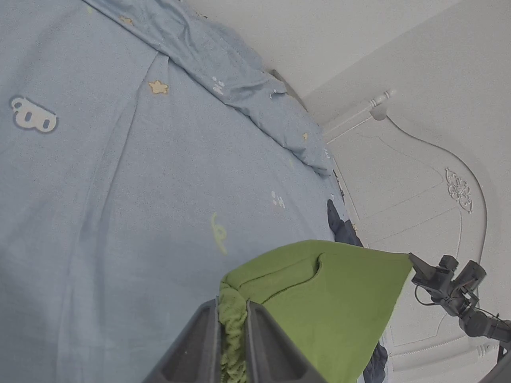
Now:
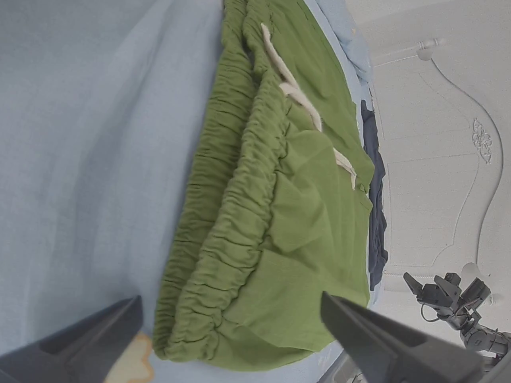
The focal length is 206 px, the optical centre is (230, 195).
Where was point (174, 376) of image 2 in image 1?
out of view
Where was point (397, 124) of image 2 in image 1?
[369, 200]
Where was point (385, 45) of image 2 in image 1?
[338, 113]
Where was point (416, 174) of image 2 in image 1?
[401, 250]
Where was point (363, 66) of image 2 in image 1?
[323, 165]
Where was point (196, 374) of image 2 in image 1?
out of view
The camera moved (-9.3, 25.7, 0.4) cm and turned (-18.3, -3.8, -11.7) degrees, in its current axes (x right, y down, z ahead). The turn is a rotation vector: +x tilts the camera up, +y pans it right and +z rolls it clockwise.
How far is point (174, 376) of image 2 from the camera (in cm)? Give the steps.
Match in image 1: out of view, so can't triangulate
Estimated depth ≈ 8.5 cm
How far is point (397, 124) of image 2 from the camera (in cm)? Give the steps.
Match in image 1: (369, 200)
Lens distortion: too large to triangulate
Estimated depth ≈ 86.6 cm
